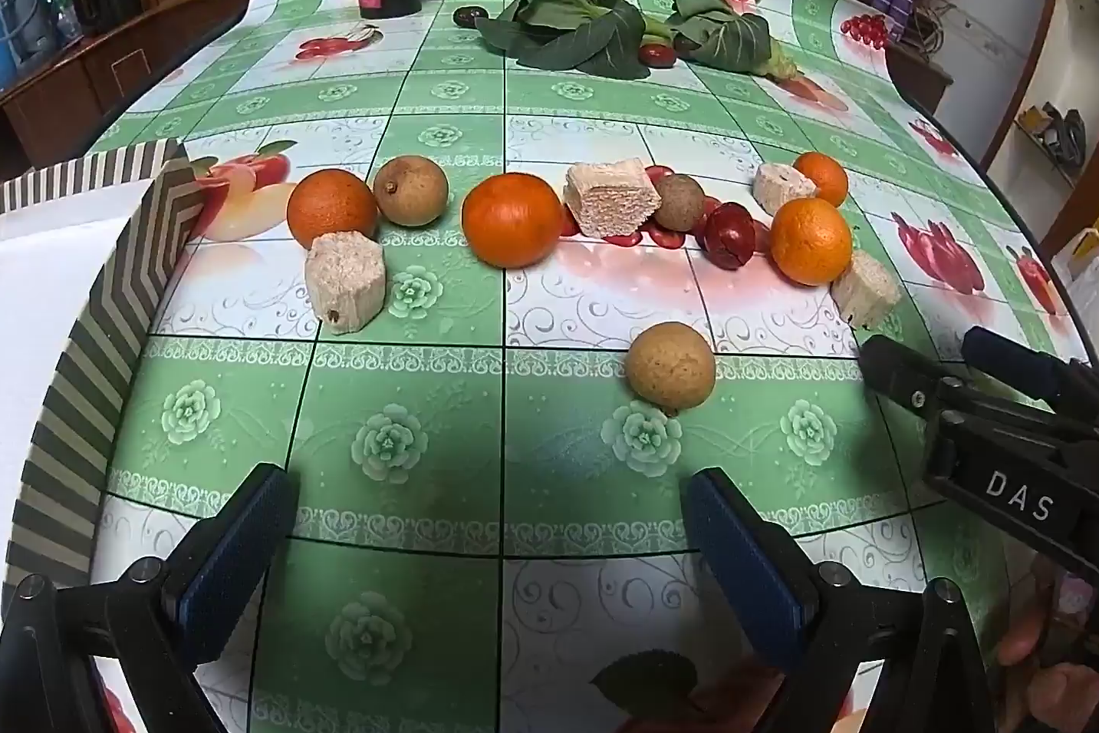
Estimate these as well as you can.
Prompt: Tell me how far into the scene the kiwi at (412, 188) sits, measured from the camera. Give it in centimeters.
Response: 15.1 centimeters

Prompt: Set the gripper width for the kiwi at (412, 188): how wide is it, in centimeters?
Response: 2.5 centimeters

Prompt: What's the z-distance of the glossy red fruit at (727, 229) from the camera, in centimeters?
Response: 15.0 centimeters

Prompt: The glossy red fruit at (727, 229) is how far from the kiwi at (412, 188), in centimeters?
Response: 11.1 centimeters

